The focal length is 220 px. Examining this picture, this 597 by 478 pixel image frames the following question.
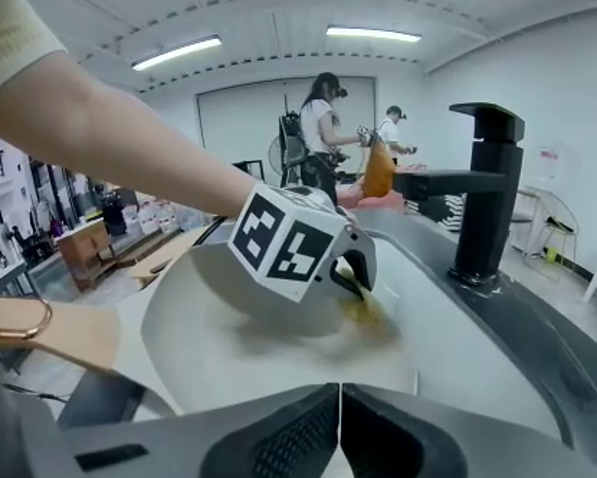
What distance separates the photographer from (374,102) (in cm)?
396.6

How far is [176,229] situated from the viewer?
402.8 centimetres

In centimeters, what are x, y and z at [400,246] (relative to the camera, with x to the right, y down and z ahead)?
(16.4, 0.9, 32.7)

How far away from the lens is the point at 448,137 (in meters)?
3.175

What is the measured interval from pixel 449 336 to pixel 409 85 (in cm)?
513.1

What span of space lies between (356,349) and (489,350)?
195 millimetres

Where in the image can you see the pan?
(243, 344)

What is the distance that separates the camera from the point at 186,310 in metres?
0.204

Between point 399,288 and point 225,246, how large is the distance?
239 millimetres

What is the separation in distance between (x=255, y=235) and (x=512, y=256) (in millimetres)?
2644

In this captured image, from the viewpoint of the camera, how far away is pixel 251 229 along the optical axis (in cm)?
18.4

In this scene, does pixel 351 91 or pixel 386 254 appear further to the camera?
pixel 351 91

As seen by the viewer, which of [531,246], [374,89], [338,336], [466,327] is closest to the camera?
[466,327]

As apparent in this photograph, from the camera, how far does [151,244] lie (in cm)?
343.9

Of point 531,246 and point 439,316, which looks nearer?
point 439,316

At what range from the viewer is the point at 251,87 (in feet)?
13.168

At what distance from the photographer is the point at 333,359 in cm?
28.0

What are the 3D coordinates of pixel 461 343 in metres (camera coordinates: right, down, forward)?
(0.153, 0.096, 0.153)
